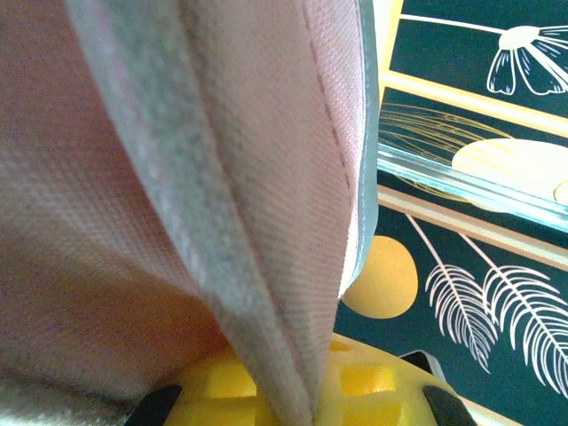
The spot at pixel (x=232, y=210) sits 5.8 centimeters from the camera.
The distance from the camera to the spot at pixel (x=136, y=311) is 7.7 centimeters.
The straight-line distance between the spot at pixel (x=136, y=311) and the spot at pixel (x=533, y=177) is 76.5 centimeters.
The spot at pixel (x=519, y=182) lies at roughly 68.5 centimeters from the camera.
